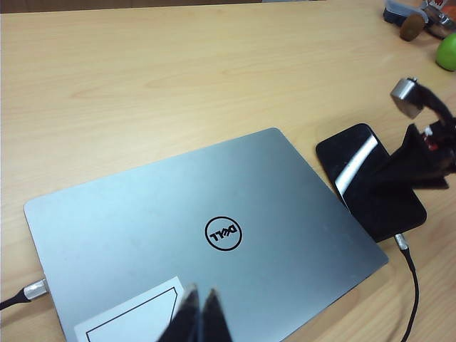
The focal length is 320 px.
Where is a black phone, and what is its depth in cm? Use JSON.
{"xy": [367, 182], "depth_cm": 43.9}
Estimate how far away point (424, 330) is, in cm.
35.1
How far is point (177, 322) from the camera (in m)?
0.278
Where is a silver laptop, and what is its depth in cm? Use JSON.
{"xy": [214, 228], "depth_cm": 34.3}
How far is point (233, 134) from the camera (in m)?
0.470
